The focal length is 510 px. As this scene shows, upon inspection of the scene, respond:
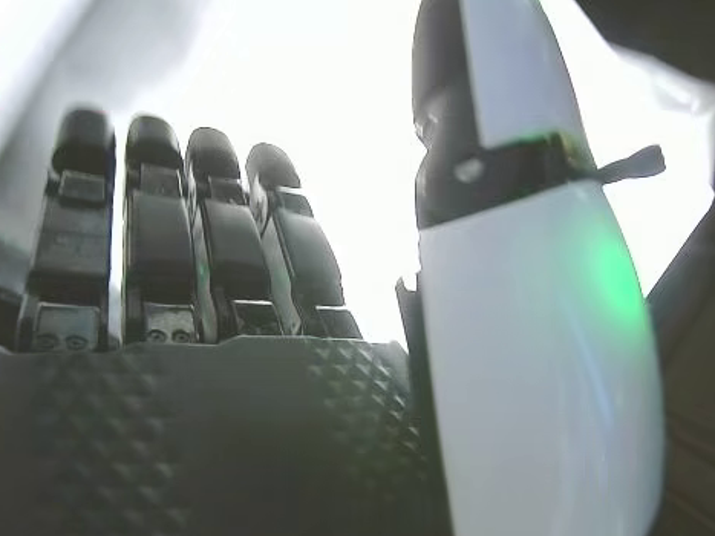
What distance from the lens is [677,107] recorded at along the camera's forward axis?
0.706 m

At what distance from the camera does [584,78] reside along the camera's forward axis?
0.661 metres

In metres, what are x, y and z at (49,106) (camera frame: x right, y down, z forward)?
(-0.301, -0.158, 0.512)

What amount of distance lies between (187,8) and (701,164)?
714 mm

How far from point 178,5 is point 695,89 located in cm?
65.2

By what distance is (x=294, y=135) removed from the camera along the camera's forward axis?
1.920 feet

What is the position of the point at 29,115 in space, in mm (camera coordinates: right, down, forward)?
(-320, -149, 510)

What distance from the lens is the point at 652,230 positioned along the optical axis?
0.760 meters

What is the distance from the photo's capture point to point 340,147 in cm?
60.2

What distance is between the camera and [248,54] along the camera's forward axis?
554 millimetres

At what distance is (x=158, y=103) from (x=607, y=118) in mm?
558

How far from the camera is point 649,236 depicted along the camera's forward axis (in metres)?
0.760

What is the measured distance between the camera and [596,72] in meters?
0.663

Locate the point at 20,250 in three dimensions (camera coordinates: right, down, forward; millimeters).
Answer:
(-355, -19, 539)

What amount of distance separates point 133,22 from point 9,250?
266mm

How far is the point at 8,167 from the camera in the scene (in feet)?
1.700
